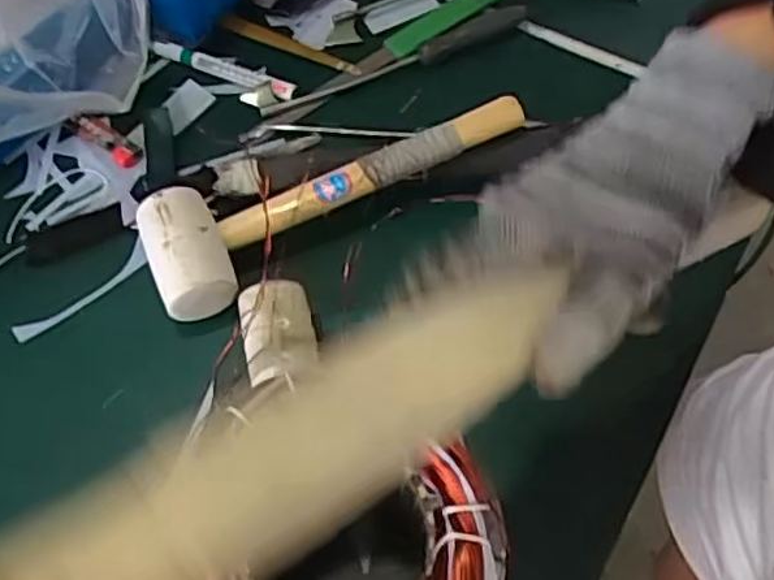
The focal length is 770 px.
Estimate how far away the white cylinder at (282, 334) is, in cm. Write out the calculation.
Edge pixels: (267, 280), (286, 374)
True span across the view ≈ 6.5 cm
Span in the image = sqrt((286 - 267)^2 + (374 - 280)^2) = 96 px
Depth = focal length * true span / span in the image = 770 * 6.5 / 96 = 52.1 cm
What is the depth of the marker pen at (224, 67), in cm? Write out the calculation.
Edge pixels: (152, 43), (293, 94)
True span across the view ≈ 13.0 cm
Span in the image = sqrt((293 - 152)^2 + (94 - 43)^2) = 150 px
Depth = focal length * true span / span in the image = 770 * 13.0 / 150 = 66.7 cm
